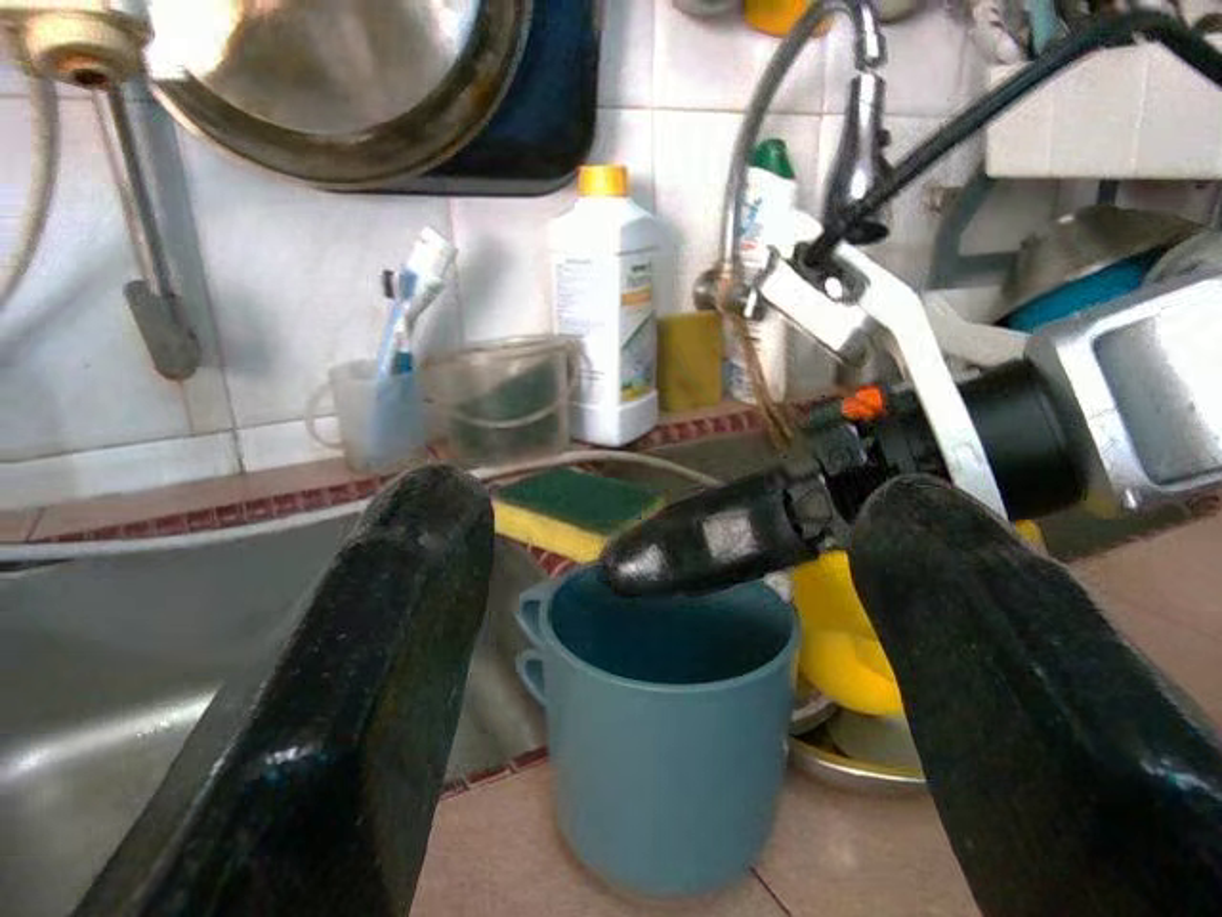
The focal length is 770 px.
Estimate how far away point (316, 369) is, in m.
0.619
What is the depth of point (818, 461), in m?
0.223
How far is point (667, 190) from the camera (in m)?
0.718
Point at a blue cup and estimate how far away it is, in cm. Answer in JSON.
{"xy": [663, 692], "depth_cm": 21.3}
